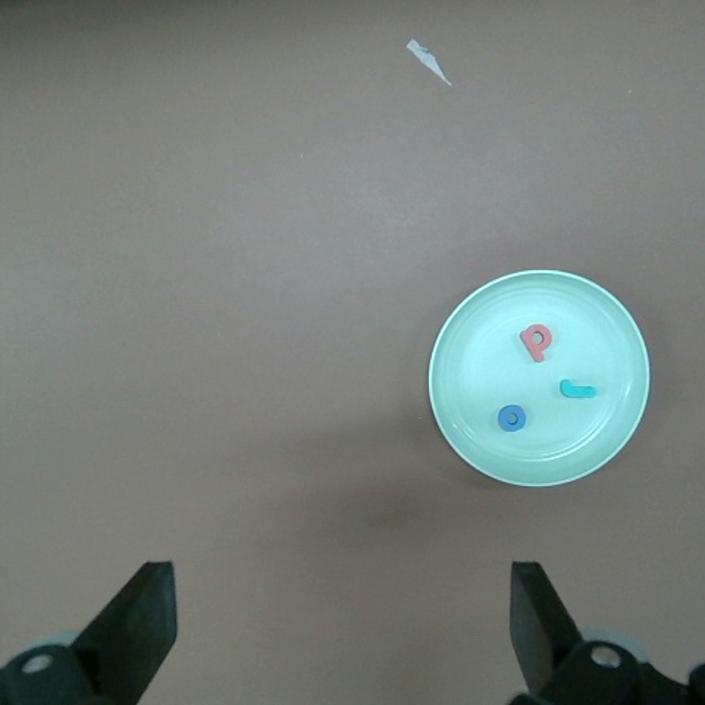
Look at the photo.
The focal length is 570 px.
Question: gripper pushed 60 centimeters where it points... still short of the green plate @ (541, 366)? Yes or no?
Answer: no

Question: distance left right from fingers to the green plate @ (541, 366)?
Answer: 15.9 centimeters to the right

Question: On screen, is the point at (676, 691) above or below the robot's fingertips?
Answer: below

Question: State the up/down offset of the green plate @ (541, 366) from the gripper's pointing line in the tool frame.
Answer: 2.3 centimeters up

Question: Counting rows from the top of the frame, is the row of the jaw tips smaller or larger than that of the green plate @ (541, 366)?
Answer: larger

